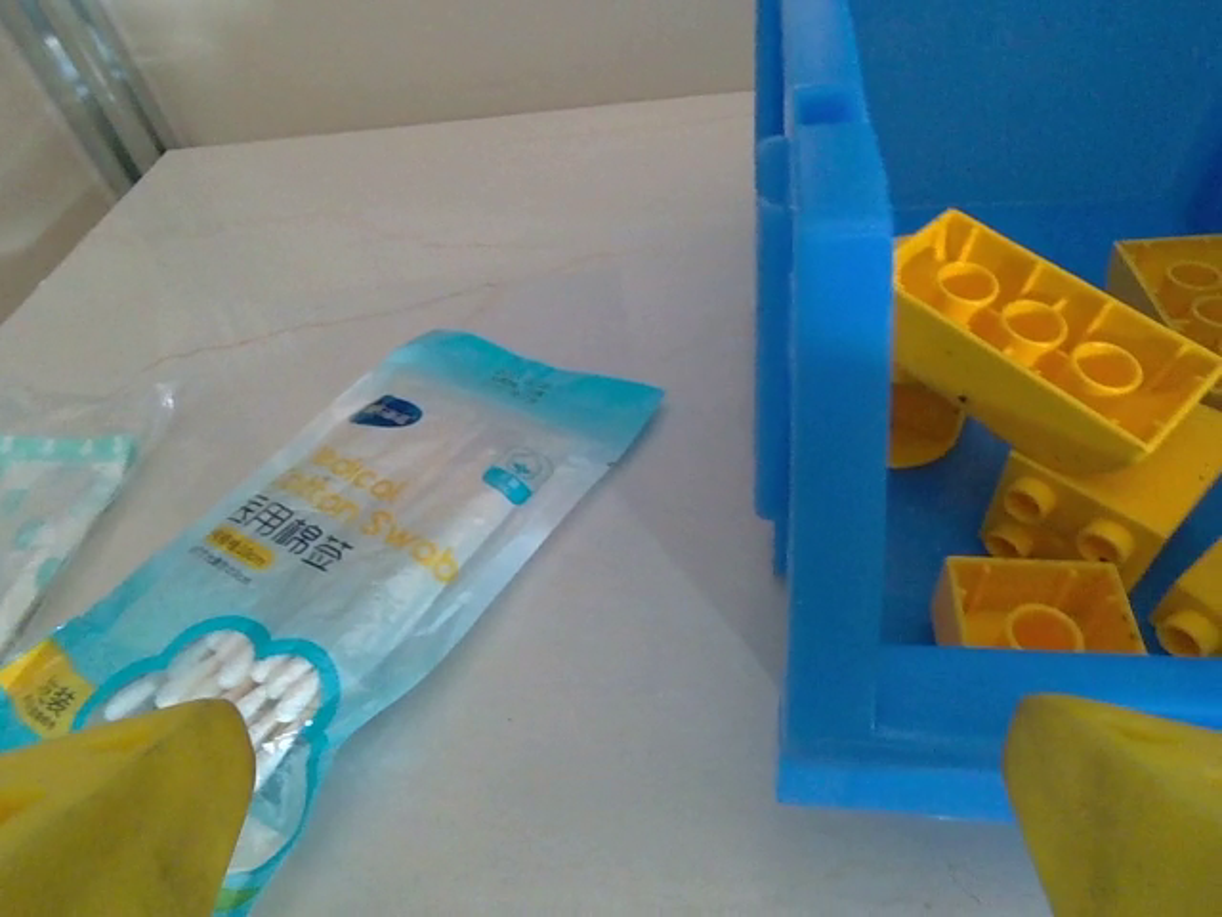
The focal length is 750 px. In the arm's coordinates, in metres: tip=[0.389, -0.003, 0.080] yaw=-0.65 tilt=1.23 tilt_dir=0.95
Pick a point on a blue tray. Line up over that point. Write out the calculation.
Blue tray: at (1054, 119)
Going straight down, the gripper lands at: (657, 890)
Offset right in the image ≈ 0.136 m
Offset up in the image ≈ 0.199 m
Image right, in the arm's axes = (cos(yaw), sin(yaw)) = (cos(-0.65), sin(-0.65)) = (0.796, -0.605)
Image up, in the arm's axes = (-sin(yaw), cos(yaw)) = (0.605, 0.796)
Move = offset right × image right + offset up × image up = 0.136 × (0.796, -0.605) + 0.199 × (0.605, 0.796) = (0.229, 0.076) m
Target = tip + move = (0.389, -0.003) + (0.229, 0.076) = (0.618, 0.073) m
Distance to move = √(0.229² + 0.076²) = 0.241 m
Lined up before moving (within 0.02 m)? 0.241 ≥ 0.02, so no
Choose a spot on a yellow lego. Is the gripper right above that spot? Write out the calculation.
Yellow lego: at (1079, 381)
Going straight down, the gripper lands at: (657, 890)
Offset right in the image ≈ 0.088 m
Offset up in the image ≈ 0.072 m
Image right, in the arm's axes = (cos(yaw), sin(yaw)) = (cos(-0.65), sin(-0.65)) = (0.796, -0.605)
Image up, in the arm's axes = (-sin(yaw), cos(yaw)) = (0.605, 0.796)
Move = offset right × image right + offset up × image up = 0.088 × (0.796, -0.605) + 0.072 × (0.605, 0.796) = (0.114, 0.004) m
Target = tip + move = (0.389, -0.003) + (0.114, 0.004) = (0.503, 0.001) m
Distance to move = √(0.114² + 0.004²) = 0.114 m
Lined up (within 0.02 m)? 0.114 ≥ 0.02, so no
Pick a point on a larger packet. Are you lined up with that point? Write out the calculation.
Larger packet: at (340, 572)
Going straight down, the gripper lands at: (657, 890)
Offset right in the image ≈ -0.073 m
Offset up in the image ≈ 0.068 m
Image right, in the arm's axes = (cos(yaw), sin(yaw)) = (cos(-0.65), sin(-0.65)) = (0.796, -0.605)
Image up, in the arm's axes = (-sin(yaw), cos(yaw)) = (0.605, 0.796)
Move = offset right × image right + offset up × image up = -0.073 × (0.796, -0.605) + 0.068 × (0.605, 0.796) = (-0.017, 0.098) m
Target = tip + move = (0.389, -0.003) + (-0.017, 0.098) = (0.372, 0.095) m
Distance to move = √((-0.017)² + 0.098²) = 0.099 m
Lined up (within 0.02 m)? 0.099 ≥ 0.02, so no
